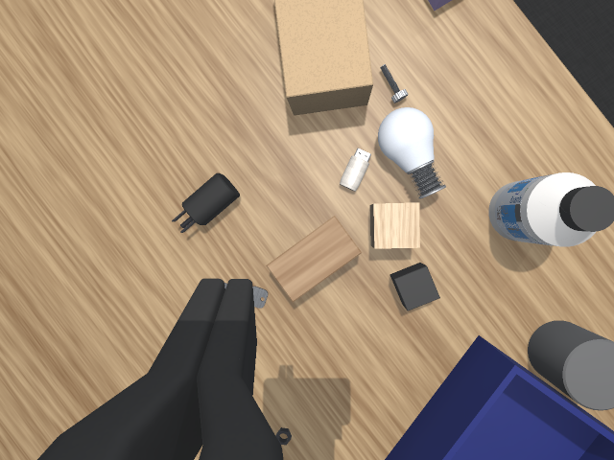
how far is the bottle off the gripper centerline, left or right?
right: 182 millimeters
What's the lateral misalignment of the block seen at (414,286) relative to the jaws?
right: 104 millimeters
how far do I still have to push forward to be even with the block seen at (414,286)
230 millimeters
